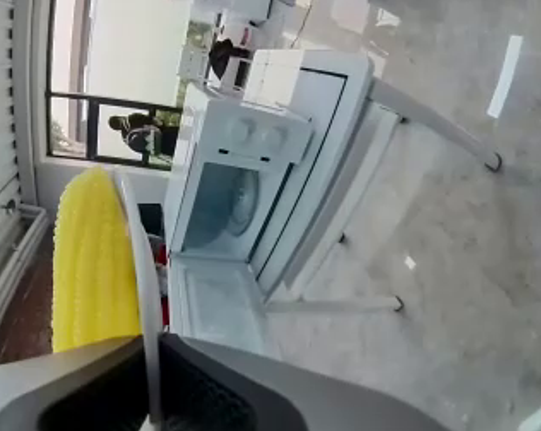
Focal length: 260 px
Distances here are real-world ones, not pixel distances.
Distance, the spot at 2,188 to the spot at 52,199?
0.91 metres
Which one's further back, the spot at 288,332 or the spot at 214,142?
the spot at 288,332
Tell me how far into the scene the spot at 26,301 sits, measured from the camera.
2.05 metres
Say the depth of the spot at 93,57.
2.49 metres
